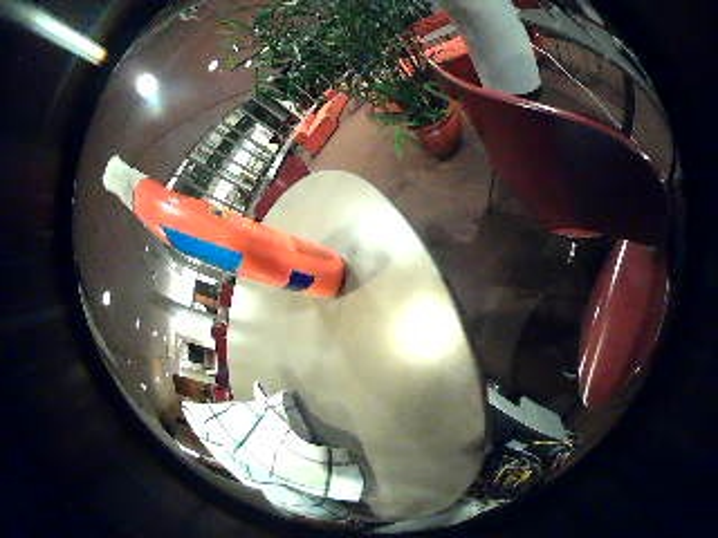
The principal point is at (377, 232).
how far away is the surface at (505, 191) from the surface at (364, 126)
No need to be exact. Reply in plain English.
Somewhere around 245 cm.

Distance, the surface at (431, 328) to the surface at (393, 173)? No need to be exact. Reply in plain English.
Estimated: 153 cm.

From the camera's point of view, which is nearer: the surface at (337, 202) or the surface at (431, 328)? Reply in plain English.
The surface at (431, 328) is in front.

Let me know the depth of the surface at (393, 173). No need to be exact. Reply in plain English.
Depth: 152 cm.

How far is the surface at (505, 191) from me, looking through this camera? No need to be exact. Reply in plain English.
Around 82 cm.

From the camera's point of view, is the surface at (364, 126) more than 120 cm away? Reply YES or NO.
YES

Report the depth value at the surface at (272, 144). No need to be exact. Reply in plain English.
Around 500 cm.

